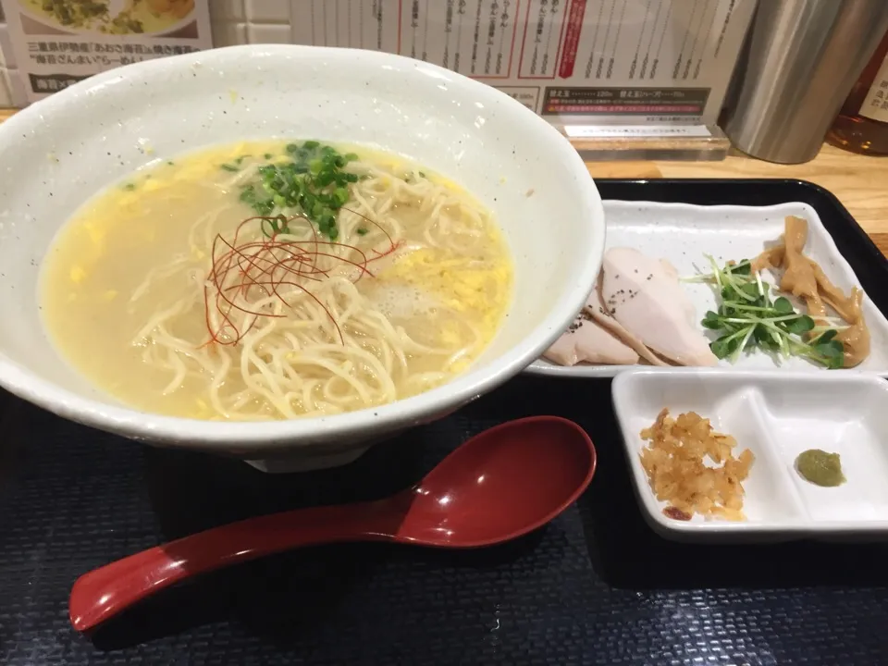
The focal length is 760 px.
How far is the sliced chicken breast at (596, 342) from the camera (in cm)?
35.5
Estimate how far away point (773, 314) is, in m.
0.390
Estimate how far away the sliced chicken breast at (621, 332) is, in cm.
37.2
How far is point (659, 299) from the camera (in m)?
0.391
